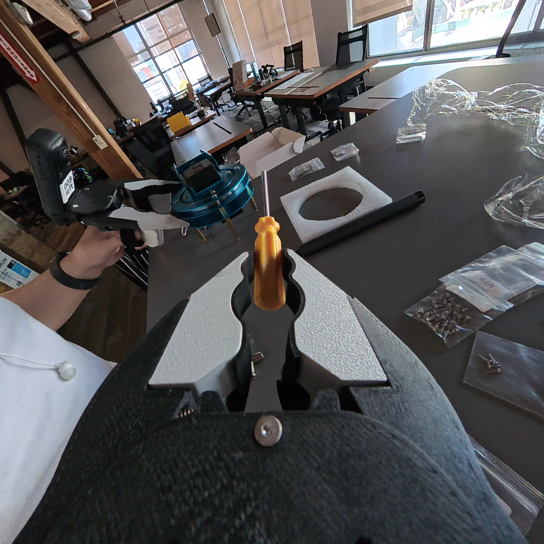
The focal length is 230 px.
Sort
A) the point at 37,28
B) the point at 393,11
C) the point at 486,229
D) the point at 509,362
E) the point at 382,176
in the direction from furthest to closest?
the point at 37,28
the point at 393,11
the point at 382,176
the point at 486,229
the point at 509,362

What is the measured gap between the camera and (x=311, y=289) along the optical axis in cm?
9.9

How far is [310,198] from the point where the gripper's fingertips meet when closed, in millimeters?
231

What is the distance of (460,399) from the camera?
144mm

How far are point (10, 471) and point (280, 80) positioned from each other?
414.8 cm

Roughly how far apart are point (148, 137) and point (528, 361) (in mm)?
4346

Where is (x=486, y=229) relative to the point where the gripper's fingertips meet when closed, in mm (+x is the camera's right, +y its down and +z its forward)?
(204, -27, 63)

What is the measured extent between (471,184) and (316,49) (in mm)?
6144

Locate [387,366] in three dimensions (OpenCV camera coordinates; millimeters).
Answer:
(34, 28, 68)

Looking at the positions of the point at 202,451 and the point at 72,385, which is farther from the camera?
the point at 72,385

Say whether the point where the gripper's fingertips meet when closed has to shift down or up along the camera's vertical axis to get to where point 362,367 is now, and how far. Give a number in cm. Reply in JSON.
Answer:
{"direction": "down", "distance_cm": 4.1}

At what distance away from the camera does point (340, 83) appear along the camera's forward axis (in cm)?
213.4

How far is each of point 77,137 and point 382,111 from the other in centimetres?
336.2

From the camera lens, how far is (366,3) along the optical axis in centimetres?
333.1

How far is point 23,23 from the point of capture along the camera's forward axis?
204.5 cm

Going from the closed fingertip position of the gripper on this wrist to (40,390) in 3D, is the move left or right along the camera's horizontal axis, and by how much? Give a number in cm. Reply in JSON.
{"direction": "left", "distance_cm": 23.2}

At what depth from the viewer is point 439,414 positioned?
0.057 metres

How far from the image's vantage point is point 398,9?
10.025 feet

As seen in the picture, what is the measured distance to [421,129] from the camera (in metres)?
0.372

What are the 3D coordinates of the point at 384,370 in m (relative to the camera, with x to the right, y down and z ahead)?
(0.033, 0.029, 0.067)

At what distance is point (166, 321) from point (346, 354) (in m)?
0.064

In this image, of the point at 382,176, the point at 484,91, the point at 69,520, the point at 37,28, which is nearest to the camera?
the point at 69,520

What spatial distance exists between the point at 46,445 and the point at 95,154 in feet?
11.256

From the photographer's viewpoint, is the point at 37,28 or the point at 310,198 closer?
the point at 310,198

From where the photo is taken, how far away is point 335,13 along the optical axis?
12.239 ft

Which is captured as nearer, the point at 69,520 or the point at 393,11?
the point at 69,520

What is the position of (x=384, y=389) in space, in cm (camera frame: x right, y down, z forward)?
(3.1, 3.2, 6.2)
